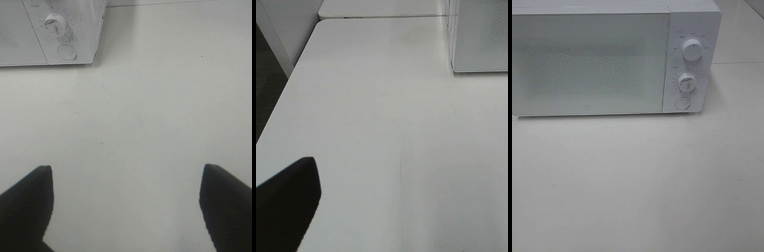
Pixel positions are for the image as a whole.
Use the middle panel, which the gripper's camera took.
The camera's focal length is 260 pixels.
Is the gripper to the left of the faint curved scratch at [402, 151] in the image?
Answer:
No
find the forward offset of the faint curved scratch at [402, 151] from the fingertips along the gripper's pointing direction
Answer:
Roughly 27.7 cm ahead of the tips.
